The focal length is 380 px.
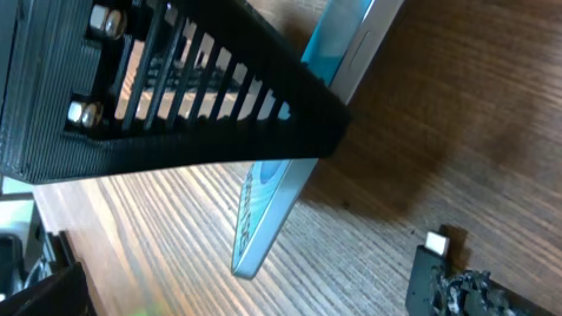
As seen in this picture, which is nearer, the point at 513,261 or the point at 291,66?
the point at 291,66

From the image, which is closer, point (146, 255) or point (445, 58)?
point (445, 58)

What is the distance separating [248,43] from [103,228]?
0.33 metres

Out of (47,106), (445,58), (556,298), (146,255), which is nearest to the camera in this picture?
(47,106)

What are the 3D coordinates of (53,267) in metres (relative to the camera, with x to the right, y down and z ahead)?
(-0.240, 0.115, 0.397)

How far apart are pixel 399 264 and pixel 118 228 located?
26.3cm

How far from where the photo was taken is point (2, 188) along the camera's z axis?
1977 millimetres

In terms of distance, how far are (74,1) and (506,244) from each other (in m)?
0.13

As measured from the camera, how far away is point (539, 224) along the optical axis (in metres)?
0.11

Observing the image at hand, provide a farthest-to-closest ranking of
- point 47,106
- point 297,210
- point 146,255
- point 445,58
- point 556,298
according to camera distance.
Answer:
point 146,255, point 297,210, point 445,58, point 556,298, point 47,106

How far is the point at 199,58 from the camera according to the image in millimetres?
88

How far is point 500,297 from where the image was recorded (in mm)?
78

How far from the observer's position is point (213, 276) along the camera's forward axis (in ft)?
0.74

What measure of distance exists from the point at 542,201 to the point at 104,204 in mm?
344

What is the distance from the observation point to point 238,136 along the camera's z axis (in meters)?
0.10

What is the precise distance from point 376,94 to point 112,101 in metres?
0.10

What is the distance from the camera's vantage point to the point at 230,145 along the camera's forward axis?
0.316 feet

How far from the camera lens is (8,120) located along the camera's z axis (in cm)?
7.6

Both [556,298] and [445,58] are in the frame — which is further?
[445,58]

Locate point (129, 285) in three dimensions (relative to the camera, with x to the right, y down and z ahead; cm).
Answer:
(-12.5, 10.5, 31.3)

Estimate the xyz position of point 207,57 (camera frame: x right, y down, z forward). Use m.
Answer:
(-0.017, -0.024, 0.089)

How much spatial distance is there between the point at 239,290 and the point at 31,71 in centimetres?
16.3

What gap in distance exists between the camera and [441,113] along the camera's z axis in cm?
13.0
